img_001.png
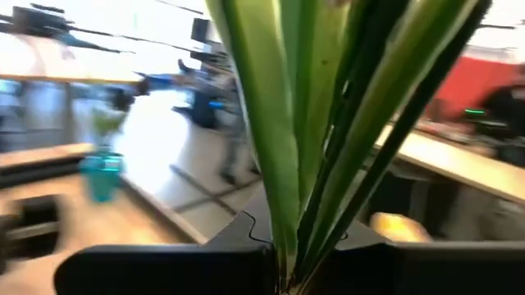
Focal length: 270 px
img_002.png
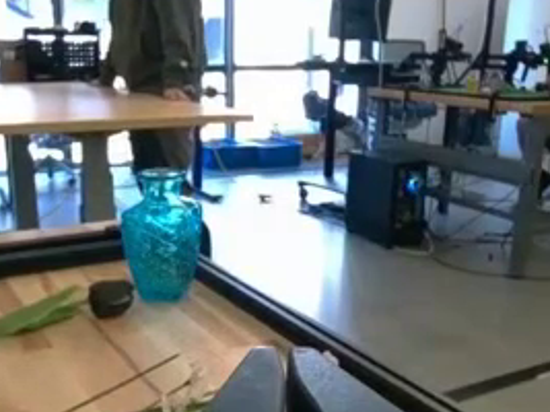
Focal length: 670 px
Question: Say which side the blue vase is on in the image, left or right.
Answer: left

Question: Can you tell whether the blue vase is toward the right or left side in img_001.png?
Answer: left

